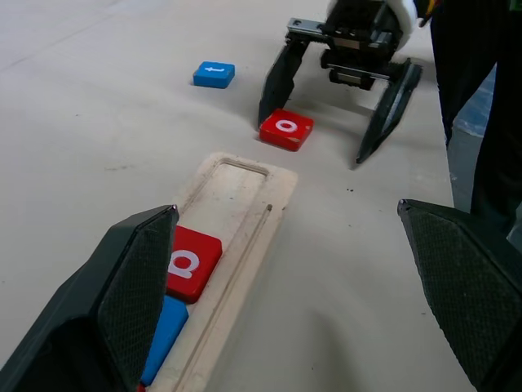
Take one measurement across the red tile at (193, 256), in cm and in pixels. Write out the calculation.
Real span: about 3.3 cm
Edge pixels: (179, 299), (201, 233)
Apparent span = sqrt((201 - 179)^2 + (299 - 233)^2) = 70 px
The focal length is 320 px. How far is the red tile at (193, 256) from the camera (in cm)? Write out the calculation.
Distance from the camera = focal length * real span / apparent span = 320 * 3.3 / 70 = 15.1 cm
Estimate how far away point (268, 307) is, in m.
0.140
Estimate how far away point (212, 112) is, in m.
0.252
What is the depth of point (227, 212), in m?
0.175
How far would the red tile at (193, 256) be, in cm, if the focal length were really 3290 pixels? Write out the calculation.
Distance from the camera = focal length * real span / apparent span = 3290 * 3.3 / 70 = 155.1 cm
